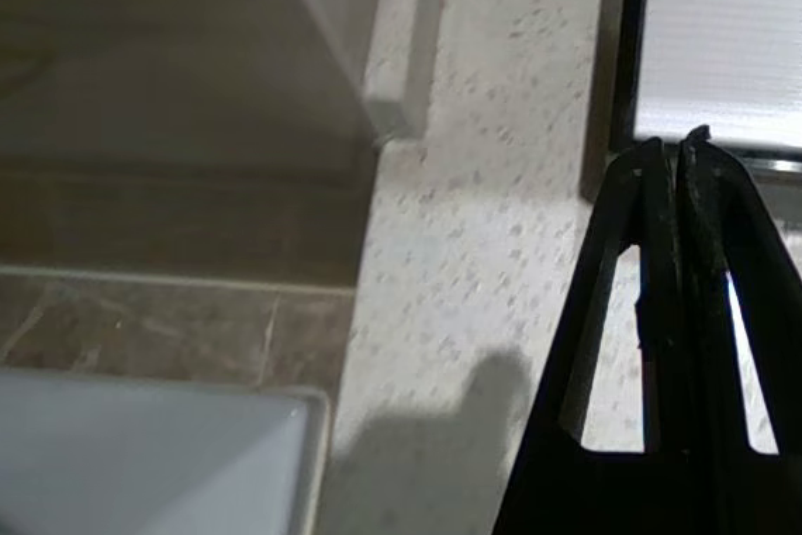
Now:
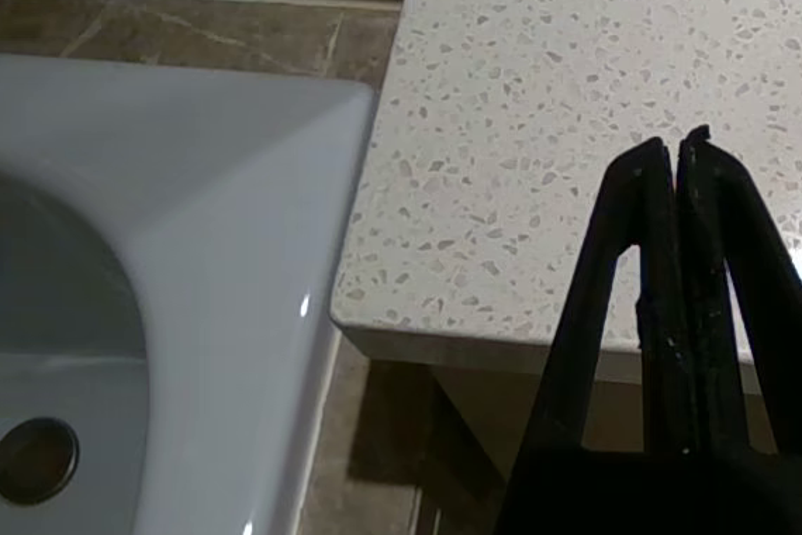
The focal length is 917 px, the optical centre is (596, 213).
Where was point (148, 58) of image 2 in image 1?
[89, 354]
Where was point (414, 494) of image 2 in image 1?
out of view
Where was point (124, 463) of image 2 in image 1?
out of view
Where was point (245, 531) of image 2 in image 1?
out of view
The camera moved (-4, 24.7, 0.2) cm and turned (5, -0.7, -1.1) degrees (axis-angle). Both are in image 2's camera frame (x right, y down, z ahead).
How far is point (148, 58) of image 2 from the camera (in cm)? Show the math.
In image 1: (89, 354)
Lens distortion: small
Corrected for the turn = (89, 354) rotated by (-5, 0.7, 1.1) degrees = (92, 426)
Parallax in y = 426 - 58 = 368 px
Pixels from centre = 426 - 213 = 213 px
Depth = (focal length * move down - pixels from centre * move ahead) / parallax = (917 * 24.7 - 213 * 0.2) / 368 = (22649.9 - 42.6) / 368 = 22607.3 / 368 = 61.4 cm
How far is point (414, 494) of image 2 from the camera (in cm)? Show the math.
In image 1: out of view, so can't triangulate
Estimated depth ≈ 49.0 cm
